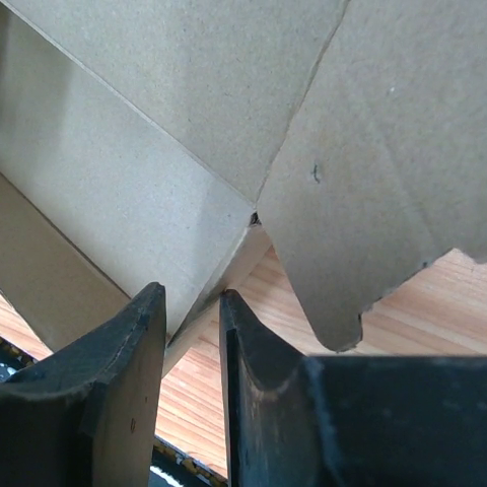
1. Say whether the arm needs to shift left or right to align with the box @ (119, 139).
Looks like left.
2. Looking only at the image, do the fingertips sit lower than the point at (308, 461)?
No.
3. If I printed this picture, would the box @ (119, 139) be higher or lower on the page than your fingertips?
The box @ (119, 139) is higher in the picture.
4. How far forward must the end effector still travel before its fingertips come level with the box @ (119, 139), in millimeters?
I'd say 77 millimeters.
